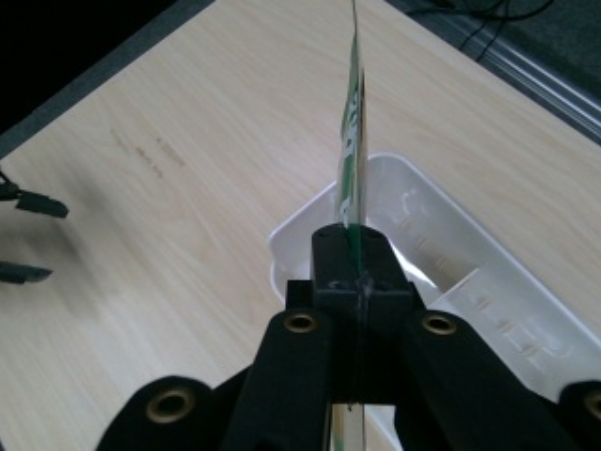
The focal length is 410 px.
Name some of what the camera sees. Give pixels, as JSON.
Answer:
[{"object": "packet", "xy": [352, 132]}]

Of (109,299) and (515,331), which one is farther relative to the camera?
(109,299)

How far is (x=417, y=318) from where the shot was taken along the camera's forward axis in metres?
0.07

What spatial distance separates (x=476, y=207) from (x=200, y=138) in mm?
300

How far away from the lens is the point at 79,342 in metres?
0.39

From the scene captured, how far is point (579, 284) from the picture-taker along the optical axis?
0.36m

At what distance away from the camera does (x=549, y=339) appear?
0.30m

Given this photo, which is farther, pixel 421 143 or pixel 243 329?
pixel 421 143

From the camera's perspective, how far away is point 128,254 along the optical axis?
419 mm

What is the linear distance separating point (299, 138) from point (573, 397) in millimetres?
405

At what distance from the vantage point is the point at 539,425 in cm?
5.0

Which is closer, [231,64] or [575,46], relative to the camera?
[231,64]

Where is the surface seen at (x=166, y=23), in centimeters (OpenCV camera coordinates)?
(-41.5, -62.5, 125.9)

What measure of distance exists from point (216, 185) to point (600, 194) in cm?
37.7

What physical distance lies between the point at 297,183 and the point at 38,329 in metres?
0.30

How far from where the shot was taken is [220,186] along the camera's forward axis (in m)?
0.43

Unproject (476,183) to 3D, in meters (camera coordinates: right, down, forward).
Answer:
(0.174, -0.042, 0.401)

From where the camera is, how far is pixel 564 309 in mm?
265
